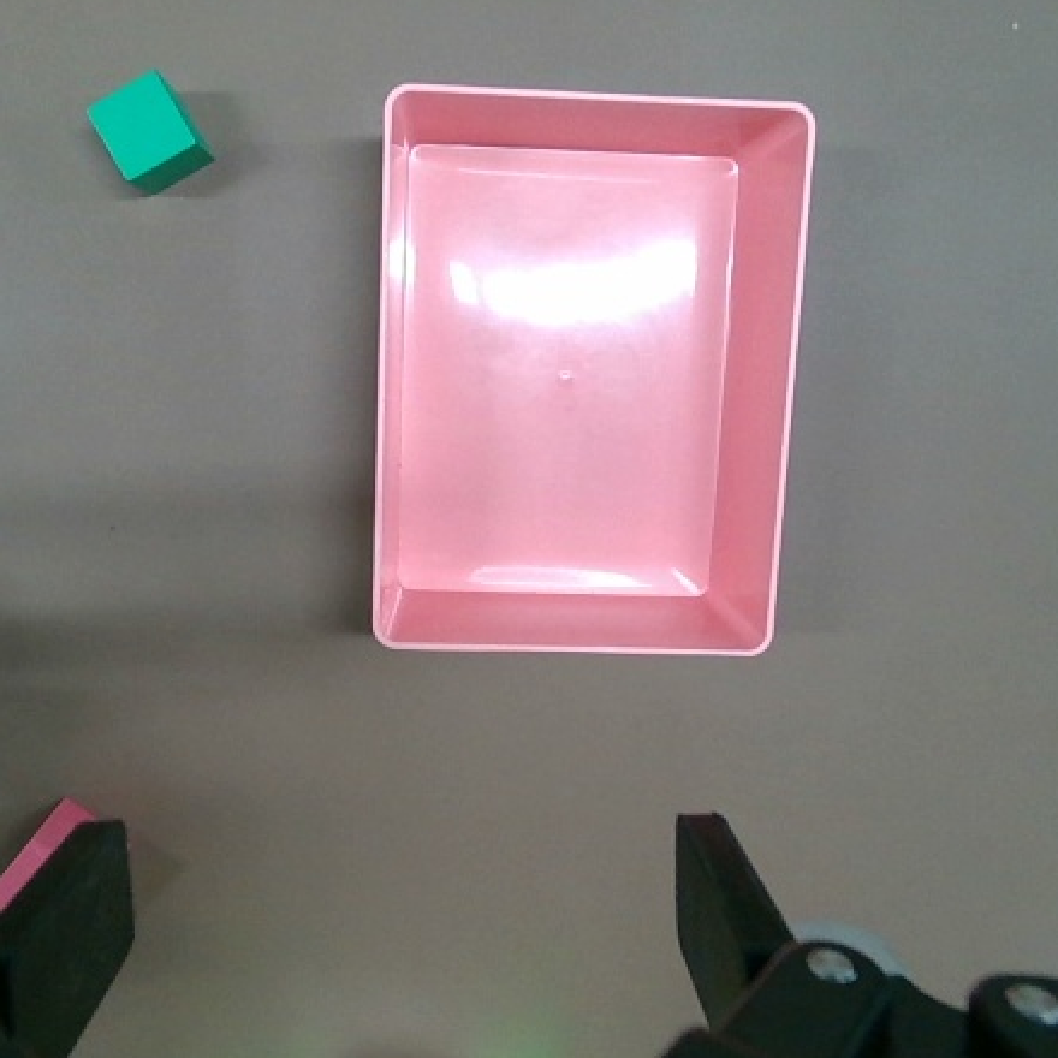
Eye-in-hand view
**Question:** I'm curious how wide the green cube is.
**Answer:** The green cube is roughly 5.2 centimeters across.

